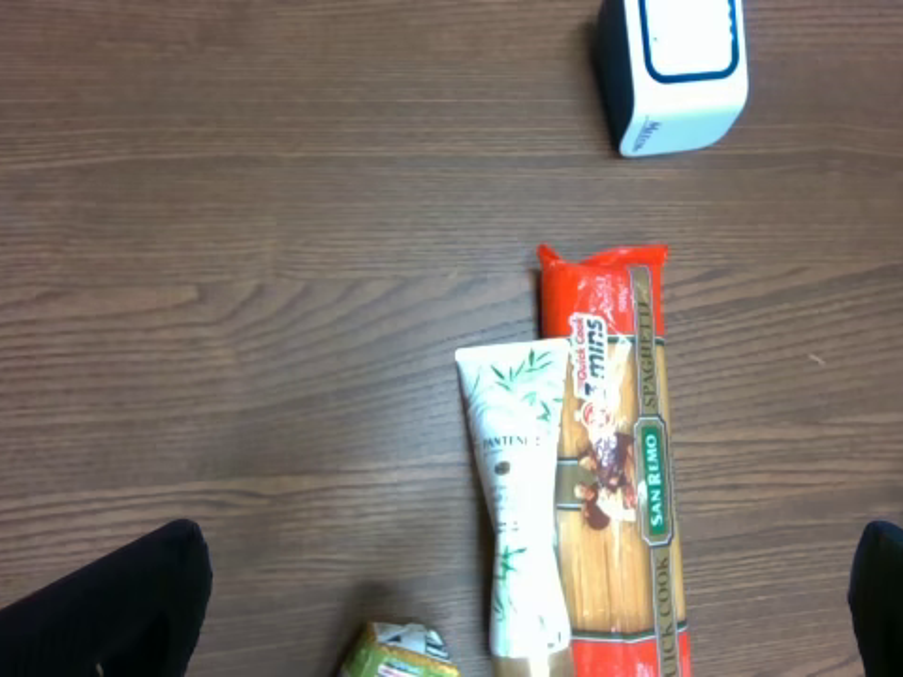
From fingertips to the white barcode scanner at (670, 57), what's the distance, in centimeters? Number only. 40
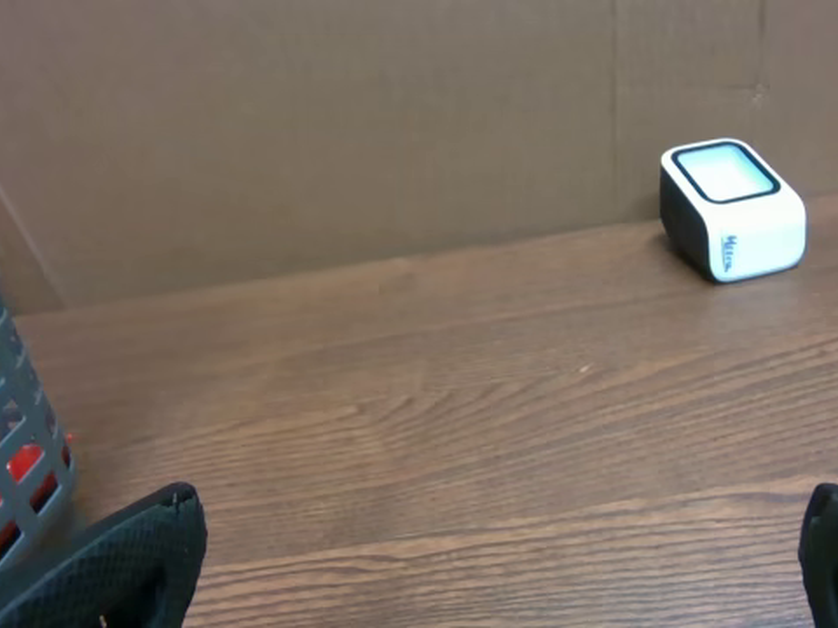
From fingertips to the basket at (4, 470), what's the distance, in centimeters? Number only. 28
